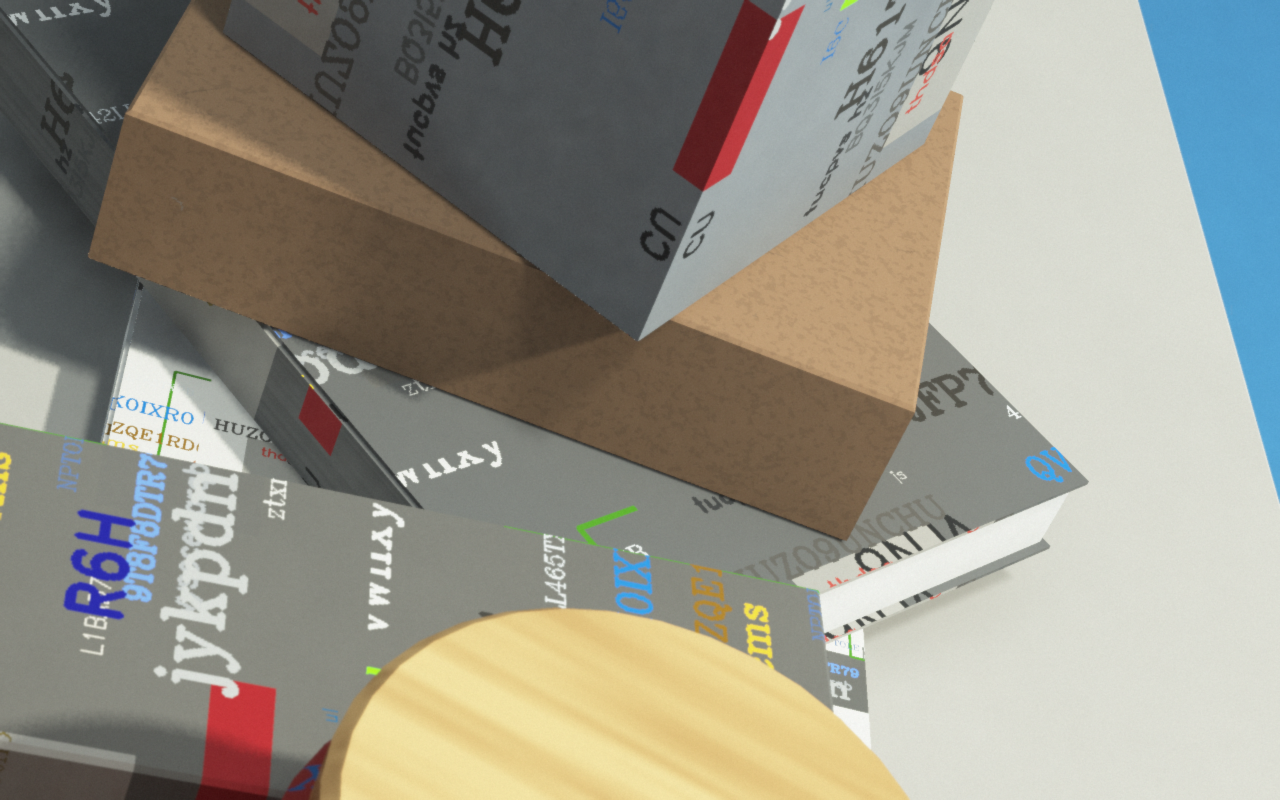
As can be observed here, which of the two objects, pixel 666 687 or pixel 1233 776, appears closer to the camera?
pixel 666 687

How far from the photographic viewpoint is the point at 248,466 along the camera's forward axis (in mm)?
552

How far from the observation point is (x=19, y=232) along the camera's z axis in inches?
23.67

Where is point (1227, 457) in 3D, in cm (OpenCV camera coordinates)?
(14.1, 1.4, 68.2)

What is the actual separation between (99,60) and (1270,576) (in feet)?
0.945

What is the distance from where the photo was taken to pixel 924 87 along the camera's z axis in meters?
0.576

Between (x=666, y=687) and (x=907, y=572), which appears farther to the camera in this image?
(x=907, y=572)

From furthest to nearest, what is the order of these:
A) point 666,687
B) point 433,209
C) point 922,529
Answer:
point 922,529 → point 433,209 → point 666,687

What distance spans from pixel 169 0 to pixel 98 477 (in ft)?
0.704

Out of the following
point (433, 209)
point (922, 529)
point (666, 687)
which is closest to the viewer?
point (666, 687)

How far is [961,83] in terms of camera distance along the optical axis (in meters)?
0.768

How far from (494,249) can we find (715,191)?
0.049 m

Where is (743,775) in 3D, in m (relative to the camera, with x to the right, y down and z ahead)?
(0.013, 0.046, 0.349)

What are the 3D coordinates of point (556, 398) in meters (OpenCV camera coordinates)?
(-0.016, 0.000, 0.550)

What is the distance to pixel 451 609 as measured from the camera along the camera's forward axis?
433mm

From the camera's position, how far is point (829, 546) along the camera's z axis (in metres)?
0.558

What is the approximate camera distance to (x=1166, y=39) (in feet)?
6.947

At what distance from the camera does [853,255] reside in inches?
22.29

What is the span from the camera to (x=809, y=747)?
356mm

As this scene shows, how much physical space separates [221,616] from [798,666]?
93 mm

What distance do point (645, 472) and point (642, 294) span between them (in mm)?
51

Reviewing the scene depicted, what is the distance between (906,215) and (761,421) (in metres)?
0.065
